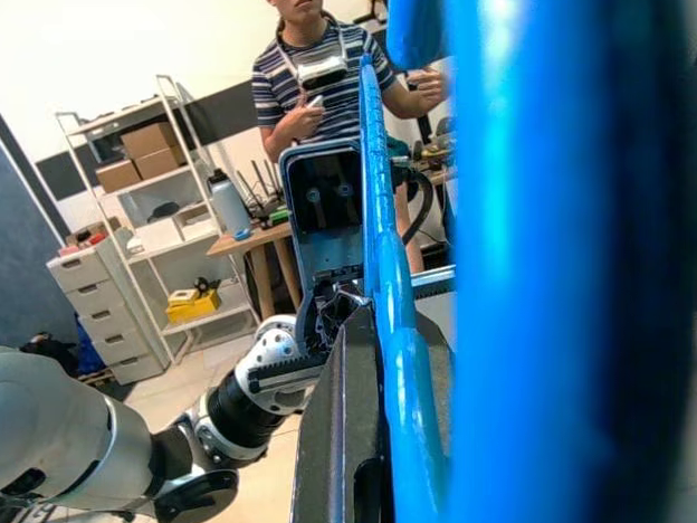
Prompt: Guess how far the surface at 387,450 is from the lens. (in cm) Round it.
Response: 6

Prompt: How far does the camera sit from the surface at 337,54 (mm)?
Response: 1366

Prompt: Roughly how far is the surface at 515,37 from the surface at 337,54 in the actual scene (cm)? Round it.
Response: 144

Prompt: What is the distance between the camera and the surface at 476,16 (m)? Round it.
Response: 0.06

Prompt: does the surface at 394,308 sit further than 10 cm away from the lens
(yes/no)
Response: No

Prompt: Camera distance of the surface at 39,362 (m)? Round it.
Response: 0.25

